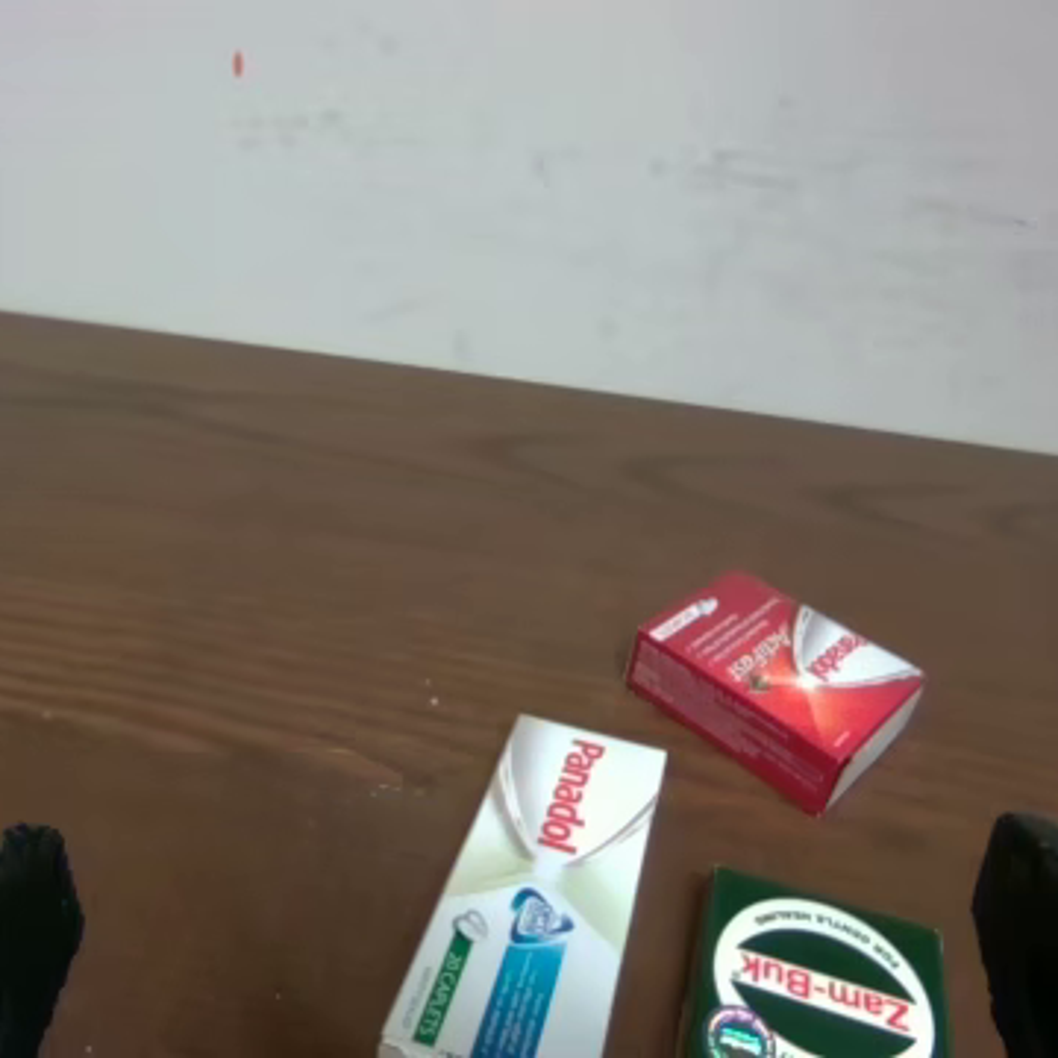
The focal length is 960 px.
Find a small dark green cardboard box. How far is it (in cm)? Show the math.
Pixel: (812, 968)
Opposite edges: (695, 962), (941, 962)
Size in the image = 941 − 695 = 246 px
True size ≈ 6.8 cm
Depth = focal length × true size / size in the image = 960 × 6.8 / 246 = 26.5 cm
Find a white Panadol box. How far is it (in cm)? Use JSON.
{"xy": [506, 997], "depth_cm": 23.1}
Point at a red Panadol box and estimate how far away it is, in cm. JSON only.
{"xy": [762, 674], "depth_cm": 34.3}
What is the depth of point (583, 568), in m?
0.443
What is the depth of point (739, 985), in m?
0.243
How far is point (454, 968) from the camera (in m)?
0.237
